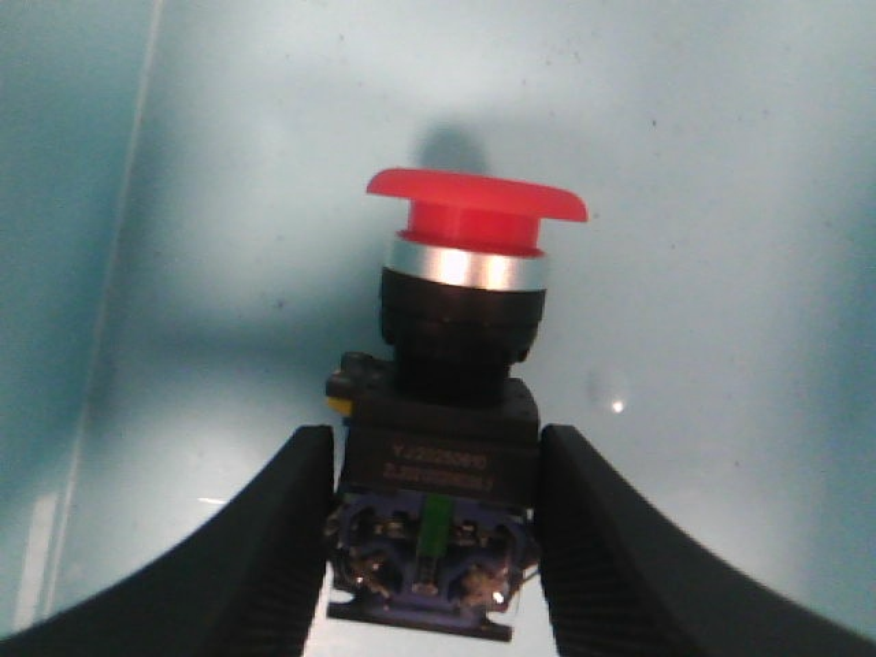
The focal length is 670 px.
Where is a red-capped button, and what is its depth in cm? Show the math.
Pixel: (460, 211)
Edges: (470, 249), (480, 176)
Size in pixels = √((480 − 470)² + (249 − 176)²) = 74 px
True size ≈ 1.3 cm
Distance from the camera = focal length × true size ÷ size in pixels = 670 × 1.3 ÷ 74 = 11.8 cm
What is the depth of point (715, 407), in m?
0.157
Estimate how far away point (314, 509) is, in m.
0.097
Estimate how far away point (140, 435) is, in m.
0.150
